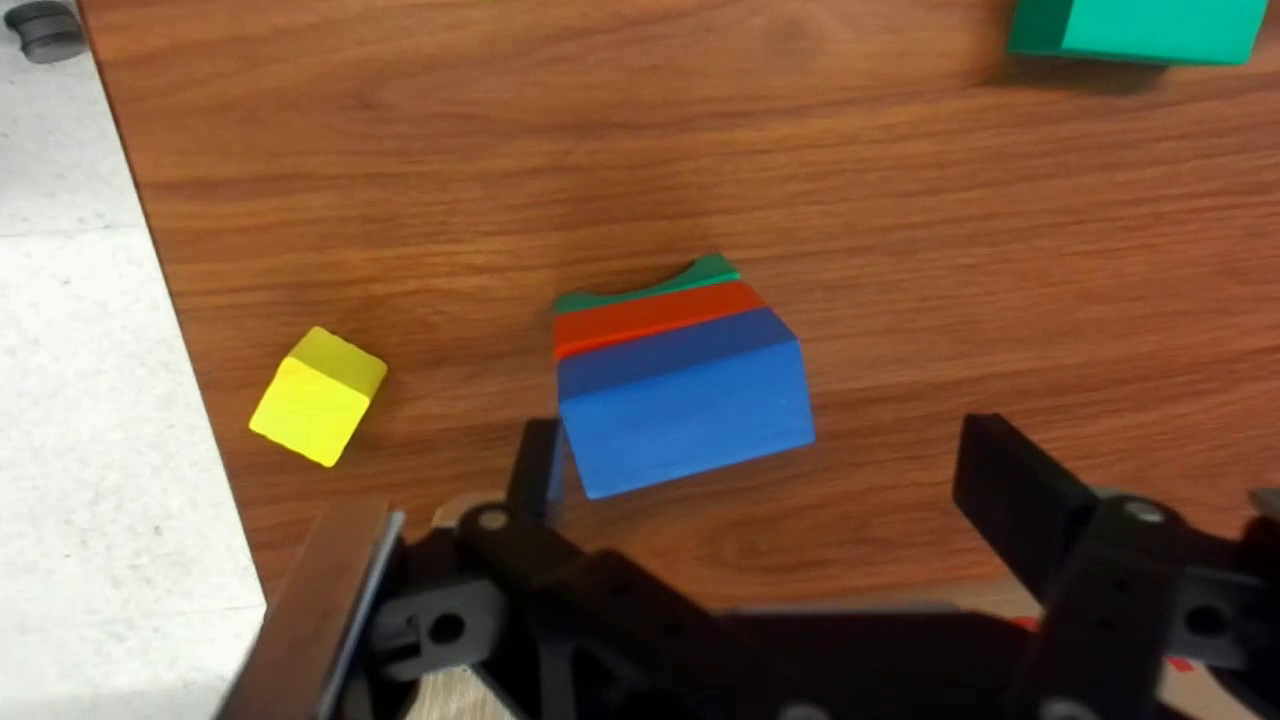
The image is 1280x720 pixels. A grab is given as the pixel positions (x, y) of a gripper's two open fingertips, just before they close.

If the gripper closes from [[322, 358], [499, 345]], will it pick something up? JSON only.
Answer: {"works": false, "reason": "finger_hits_object"}

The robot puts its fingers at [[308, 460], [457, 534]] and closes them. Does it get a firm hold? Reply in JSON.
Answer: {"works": false, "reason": "misses"}

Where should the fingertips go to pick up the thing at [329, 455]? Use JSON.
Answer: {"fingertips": [[263, 346], [403, 413]]}

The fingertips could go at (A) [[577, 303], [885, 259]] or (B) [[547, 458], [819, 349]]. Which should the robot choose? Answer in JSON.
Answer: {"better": "B", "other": "slips"}

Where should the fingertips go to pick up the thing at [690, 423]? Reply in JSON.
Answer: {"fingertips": [[521, 395], [817, 344]]}

